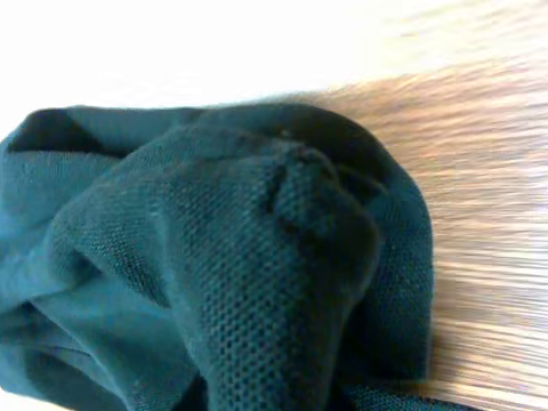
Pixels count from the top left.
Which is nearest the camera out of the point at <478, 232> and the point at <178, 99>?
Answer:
The point at <478, 232>
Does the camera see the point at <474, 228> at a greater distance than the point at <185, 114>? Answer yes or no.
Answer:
No
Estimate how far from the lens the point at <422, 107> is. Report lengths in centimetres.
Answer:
10.3 centimeters
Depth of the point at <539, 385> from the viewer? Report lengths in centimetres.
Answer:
11.6 centimeters
